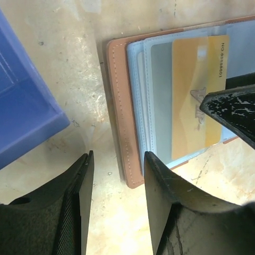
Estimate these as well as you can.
The open card holder at <118, 95> lies ahead of the gripper tips, along the gripper axis, by 1.1 in.
